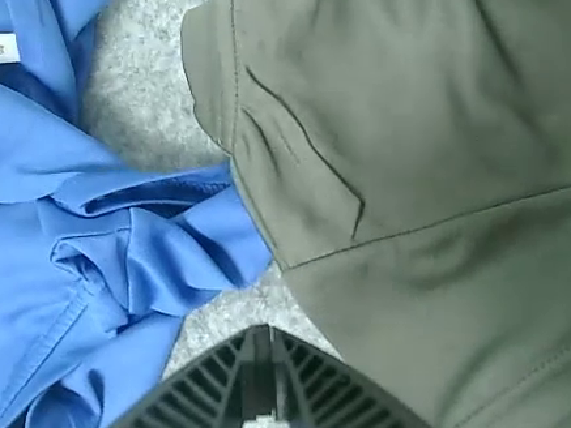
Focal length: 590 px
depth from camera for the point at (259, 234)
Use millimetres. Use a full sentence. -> The point at (259, 234) has a depth from the camera of 232mm.
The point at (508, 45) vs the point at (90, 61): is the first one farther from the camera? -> no
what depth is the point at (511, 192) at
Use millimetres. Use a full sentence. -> In this image, the depth of the point at (511, 192) is roughly 211mm.
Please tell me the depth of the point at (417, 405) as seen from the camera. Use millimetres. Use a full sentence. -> The z-distance from the camera to the point at (417, 405) is 214mm.
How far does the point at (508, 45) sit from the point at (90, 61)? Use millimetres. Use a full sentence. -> The straight-line distance between the point at (90, 61) and the point at (508, 45) is 184mm.
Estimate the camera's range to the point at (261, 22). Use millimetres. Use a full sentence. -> Seen from the camera, the point at (261, 22) lies at a depth of 257mm.
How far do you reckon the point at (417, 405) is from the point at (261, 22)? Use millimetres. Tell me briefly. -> Straight-line distance, the point at (417, 405) to the point at (261, 22): 169mm.
